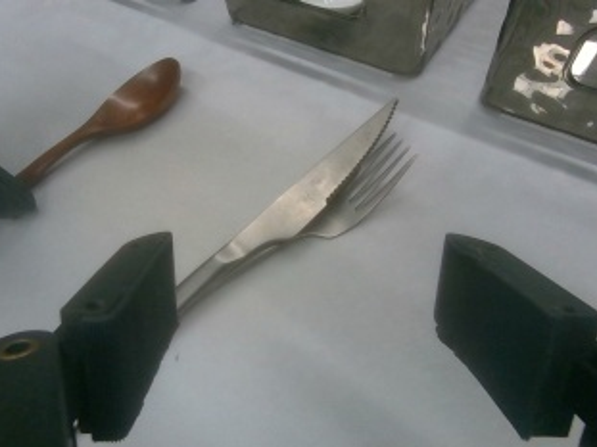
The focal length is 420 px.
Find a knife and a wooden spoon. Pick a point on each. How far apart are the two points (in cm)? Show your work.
Knife: pixel (300, 204), depth ~ 20.9 cm
Wooden spoon: pixel (143, 98), depth ~ 26.5 cm
Difference in the image plane ~ 11.9 cm
Depth difference = 26.5 - 20.9 = 5.6 cm
Straight-line distance = sqrt(difference in the image plane**2 + depth difference**2) = sqrt(11.9**2 + 5.6**2) = 13.2 cm
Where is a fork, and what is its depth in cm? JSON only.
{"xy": [369, 185], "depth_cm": 22.3}
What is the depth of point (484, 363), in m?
0.08
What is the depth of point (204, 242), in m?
0.23
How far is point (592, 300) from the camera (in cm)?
17.7
